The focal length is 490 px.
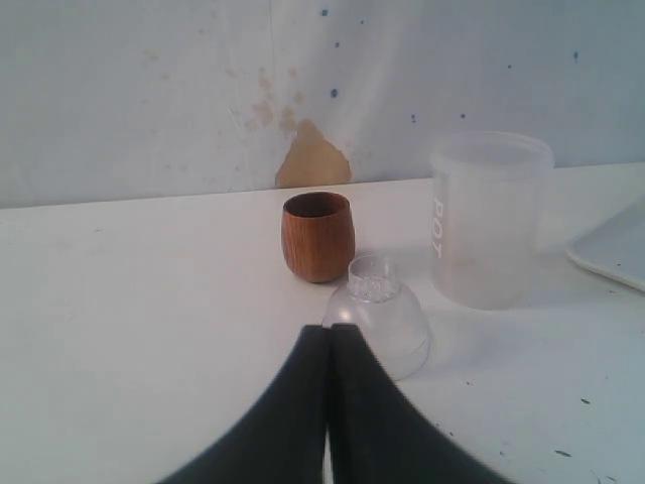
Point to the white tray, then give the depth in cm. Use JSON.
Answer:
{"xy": [615, 247], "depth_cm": 53.4}

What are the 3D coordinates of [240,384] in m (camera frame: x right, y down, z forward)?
(-0.062, 0.127, 0.383)

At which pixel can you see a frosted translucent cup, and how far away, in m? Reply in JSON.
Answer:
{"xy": [491, 216], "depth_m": 0.414}

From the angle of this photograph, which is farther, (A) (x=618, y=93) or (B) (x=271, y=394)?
(A) (x=618, y=93)

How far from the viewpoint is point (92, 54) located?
25.87 inches

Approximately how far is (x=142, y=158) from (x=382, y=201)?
0.353 m

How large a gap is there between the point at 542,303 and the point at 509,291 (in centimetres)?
3.4

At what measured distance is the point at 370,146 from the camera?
0.747 meters

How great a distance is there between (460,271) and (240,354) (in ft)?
0.680

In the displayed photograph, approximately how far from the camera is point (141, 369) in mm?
406

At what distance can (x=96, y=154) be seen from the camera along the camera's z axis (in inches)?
28.24

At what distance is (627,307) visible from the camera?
1.462ft

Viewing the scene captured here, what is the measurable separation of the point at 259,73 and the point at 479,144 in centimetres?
35.4

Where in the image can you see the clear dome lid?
(382, 318)

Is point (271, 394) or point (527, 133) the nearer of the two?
point (271, 394)

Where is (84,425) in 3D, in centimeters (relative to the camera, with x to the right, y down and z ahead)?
(-16.8, 14.6, 35.6)

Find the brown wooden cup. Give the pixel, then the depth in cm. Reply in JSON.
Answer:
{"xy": [319, 235], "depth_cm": 47.2}

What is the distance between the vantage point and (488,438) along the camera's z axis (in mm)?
328

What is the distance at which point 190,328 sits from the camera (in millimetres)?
451

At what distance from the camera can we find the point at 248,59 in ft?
2.219

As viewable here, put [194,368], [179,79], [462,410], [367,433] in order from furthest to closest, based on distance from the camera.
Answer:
[179,79]
[194,368]
[462,410]
[367,433]
